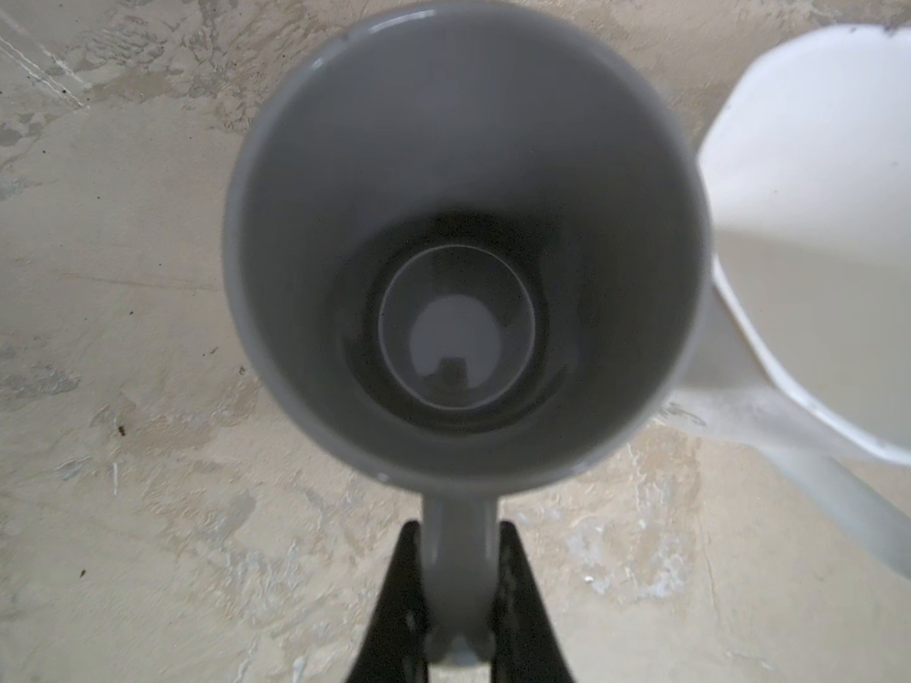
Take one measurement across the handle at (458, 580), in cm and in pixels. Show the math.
Actual size ~ 1.2 cm
Endpoints: (422, 579), (497, 582)
Apparent size = sqrt((497 - 422)**2 + (582 - 579)**2) = 75 px
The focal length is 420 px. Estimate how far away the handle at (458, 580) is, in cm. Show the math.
Distance = focal length * actual size / apparent size = 420 * 1.2 / 75 = 6.7 cm
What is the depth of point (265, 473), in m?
0.172
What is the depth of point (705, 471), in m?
0.170
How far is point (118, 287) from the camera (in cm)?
19.2
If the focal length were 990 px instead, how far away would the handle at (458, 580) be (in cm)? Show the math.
Distance = focal length * actual size / apparent size = 990 * 1.2 / 75 = 15.8 cm
